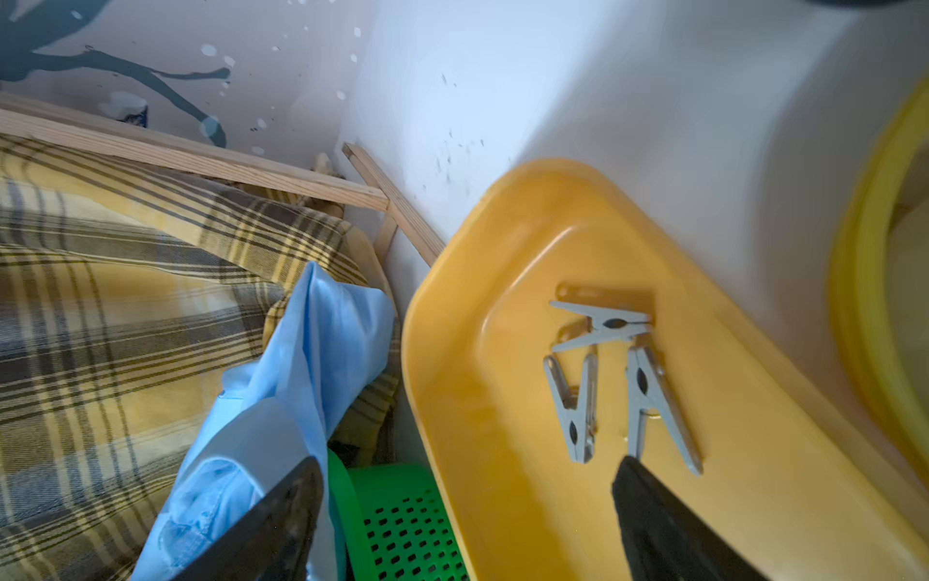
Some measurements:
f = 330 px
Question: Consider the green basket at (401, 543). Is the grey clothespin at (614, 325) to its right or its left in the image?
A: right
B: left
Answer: A

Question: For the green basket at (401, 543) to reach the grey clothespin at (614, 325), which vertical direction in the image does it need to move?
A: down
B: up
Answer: B

